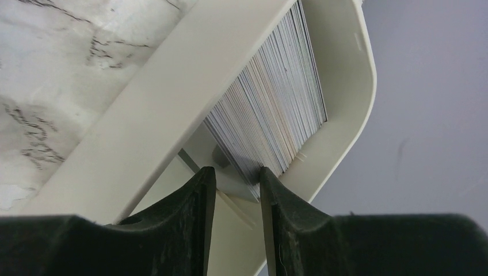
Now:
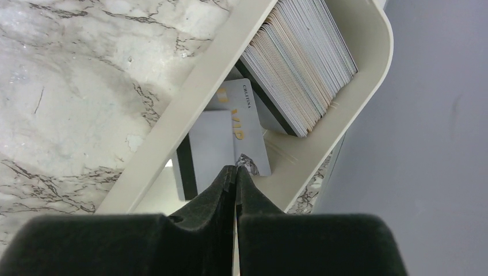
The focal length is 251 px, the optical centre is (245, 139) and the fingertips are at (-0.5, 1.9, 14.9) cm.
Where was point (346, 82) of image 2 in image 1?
[313, 132]
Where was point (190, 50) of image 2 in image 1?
[115, 59]
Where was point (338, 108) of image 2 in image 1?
[306, 161]
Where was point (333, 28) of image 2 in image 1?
[312, 71]
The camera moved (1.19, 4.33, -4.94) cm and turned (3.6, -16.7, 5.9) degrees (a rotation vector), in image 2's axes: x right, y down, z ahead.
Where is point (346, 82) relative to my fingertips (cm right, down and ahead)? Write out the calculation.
Match in image 1: (313, 132)
Lens distortion: small
With the camera's turn undone = (313, 132) rotated by (-3.6, 16.7, -5.9) degrees = (400, 136)
Disparity in x = 400 - 346 = 54 px
Pixels from centre = 400 - 245 = 155 px
Depth = (focal length * move right - pixels from centre * move ahead) / disparity = (251 * 1.19 - 155 * (-4.94)) / 54 = (298.69 - (-765.7)) / 54 = 1064.39 / 54 = 19.7 cm
Right of the camera = (x - centre x) * depth / focal length = (346 - 245) * 19.7 / 251 = 7.9 cm
Down from the camera = (y - centre y) * depth / focal length = (82 - 139) * 19.7 / 251 = -4.5 cm
From the fingertips = (right, down, depth) - fingertips = (7.9, -4.5, 19.7) - (-0.5, 1.9, 14.9) = (8.4, -6.4, 4.8) cm
Between the fingers? no
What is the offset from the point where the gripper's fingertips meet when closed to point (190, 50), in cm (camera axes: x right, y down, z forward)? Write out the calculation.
Match in image 1: (115, 59)
Lens distortion: small
With the camera's turn undone = (115, 59) rotated by (-3.6, 16.7, -5.9) degrees = (193, 92)
Disparity in y = 92 - 50 = 42 px
Pixels from centre = 92 - 139 = -47 px
Depth = (focal length * move down - pixels from centre * move ahead) / disparity = (251 * 4.33 - (-47) * (-4.94)) / 42 = (1086.83 - 232.18) / 42 = 854.65 / 42 = 20.3 cm
Right of the camera = (x - centre x) * depth / focal length = (190 - 245) * 20.3 / 251 = -4.4 cm
Down from the camera = (y - centre y) * depth / focal length = (50 - 139) * 20.3 / 251 = -7.2 cm
From the fingertips = (right, down, depth) - fingertips = (-4.4, -7.2, 20.3) - (-0.5, 1.9, 14.9) = (-3.9, -9.1, 5.4) cm
Between the fingers? no
